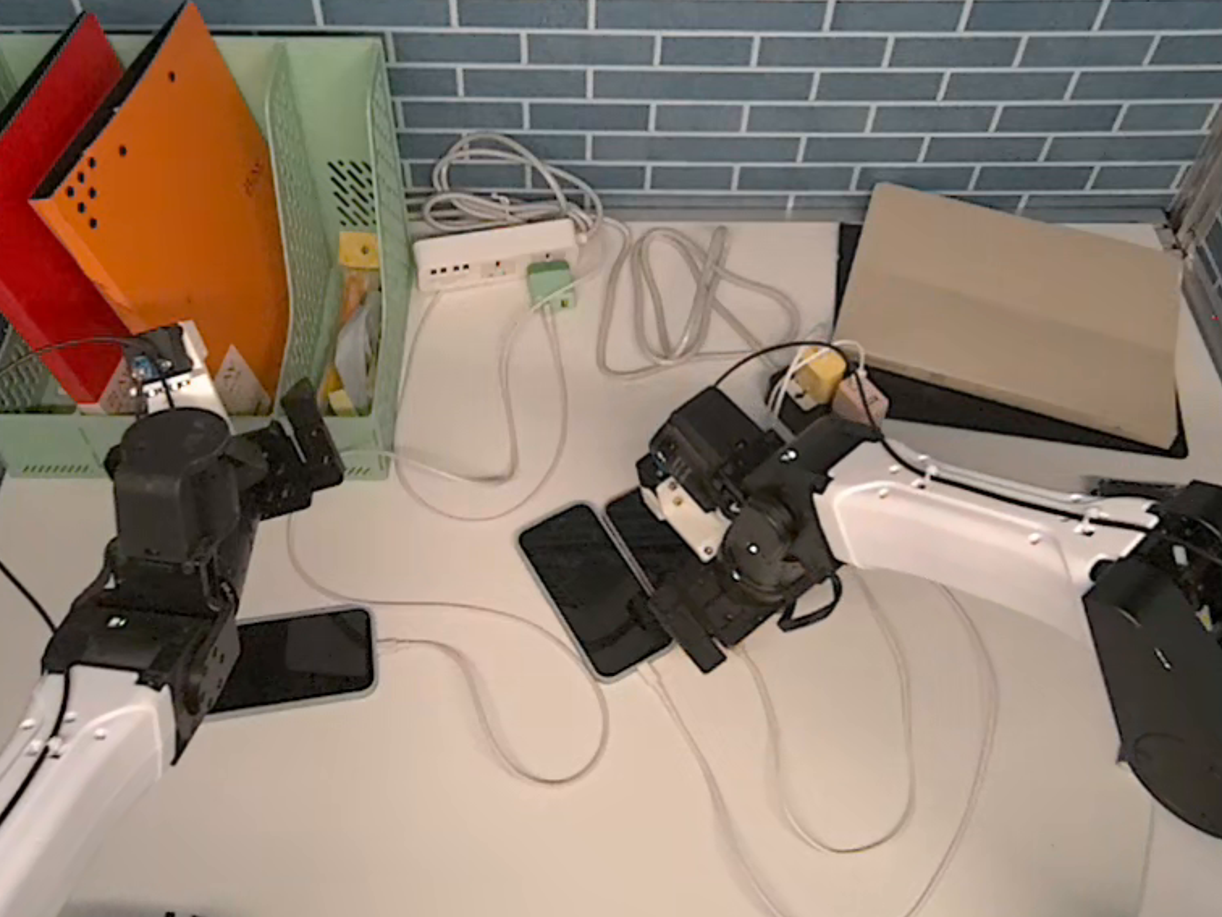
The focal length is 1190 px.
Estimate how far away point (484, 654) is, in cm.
93.4
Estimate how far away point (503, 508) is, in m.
1.014
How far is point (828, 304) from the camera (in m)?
1.162
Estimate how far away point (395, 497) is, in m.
1.031
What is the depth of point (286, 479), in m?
0.764
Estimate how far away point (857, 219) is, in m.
1.230
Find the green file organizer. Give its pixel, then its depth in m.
(0, 73), 1.002 m
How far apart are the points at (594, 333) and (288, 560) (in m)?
0.350
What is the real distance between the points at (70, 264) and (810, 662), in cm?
63.0
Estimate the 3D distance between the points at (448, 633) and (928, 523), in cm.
46.9
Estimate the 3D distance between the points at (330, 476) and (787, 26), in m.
0.599
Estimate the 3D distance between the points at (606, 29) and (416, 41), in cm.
17.8
